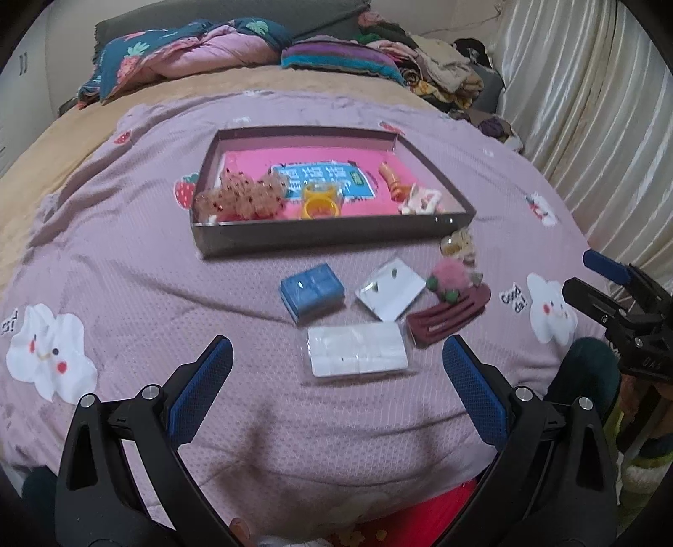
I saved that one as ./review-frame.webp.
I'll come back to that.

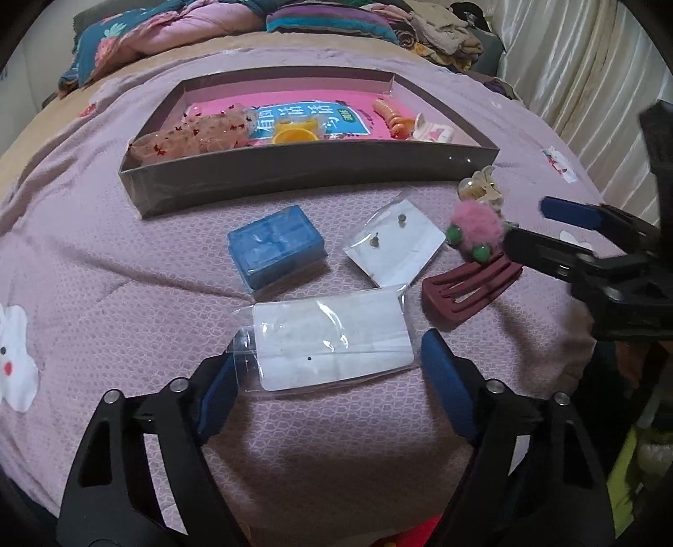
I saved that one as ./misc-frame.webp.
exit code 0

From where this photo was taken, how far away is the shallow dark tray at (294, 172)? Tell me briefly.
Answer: Roughly 15.4 cm from the viewpoint.
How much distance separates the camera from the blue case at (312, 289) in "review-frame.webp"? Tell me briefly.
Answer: Roughly 19.1 cm.
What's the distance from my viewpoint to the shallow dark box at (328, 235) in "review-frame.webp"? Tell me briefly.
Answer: It's about 23.3 cm away.
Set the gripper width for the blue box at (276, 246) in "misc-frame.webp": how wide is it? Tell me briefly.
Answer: 4.2 cm or so.
